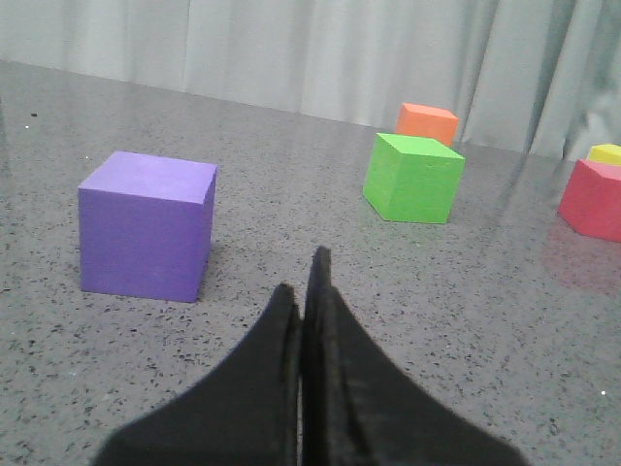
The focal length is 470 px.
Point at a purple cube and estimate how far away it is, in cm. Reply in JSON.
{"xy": [146, 204], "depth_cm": 23.4}
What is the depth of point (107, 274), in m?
0.249
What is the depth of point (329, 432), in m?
0.071
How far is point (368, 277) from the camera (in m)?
0.316
